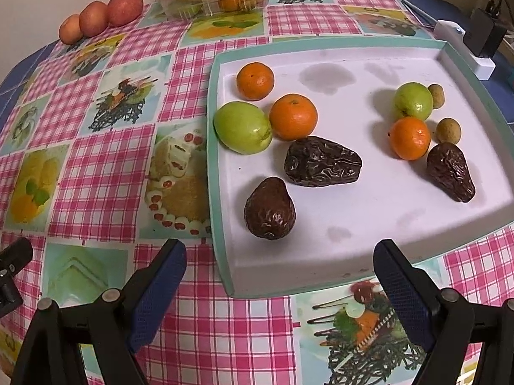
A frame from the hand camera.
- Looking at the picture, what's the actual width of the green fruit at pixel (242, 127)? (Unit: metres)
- Something like 0.043 metres.
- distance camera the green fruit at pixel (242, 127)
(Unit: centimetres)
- It's about 19.2 centimetres away.
